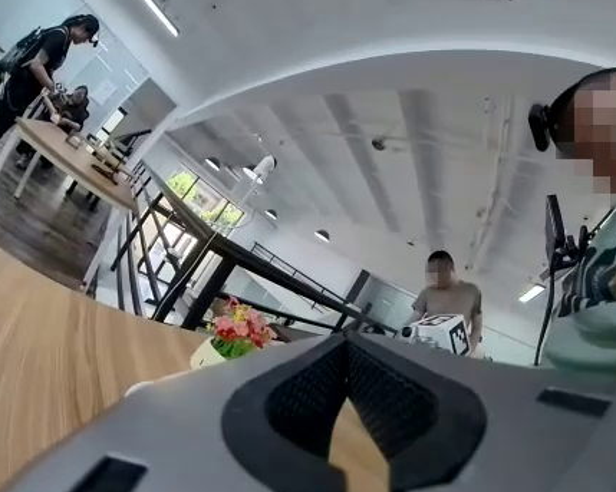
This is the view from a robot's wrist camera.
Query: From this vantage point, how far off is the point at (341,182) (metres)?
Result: About 5.74 m.
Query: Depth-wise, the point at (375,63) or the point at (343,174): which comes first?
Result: Should be the point at (375,63).
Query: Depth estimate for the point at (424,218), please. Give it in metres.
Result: Estimated at 4.39 m.
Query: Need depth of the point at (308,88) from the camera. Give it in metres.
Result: Approximately 1.32 m.
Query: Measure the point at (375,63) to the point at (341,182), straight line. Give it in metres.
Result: Close to 4.97 m.
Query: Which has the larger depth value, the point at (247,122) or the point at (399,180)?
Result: It would be the point at (247,122).
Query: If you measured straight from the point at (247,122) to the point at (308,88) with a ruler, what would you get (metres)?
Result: Estimated: 4.79 m.
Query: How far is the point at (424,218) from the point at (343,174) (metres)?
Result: Around 2.28 m.
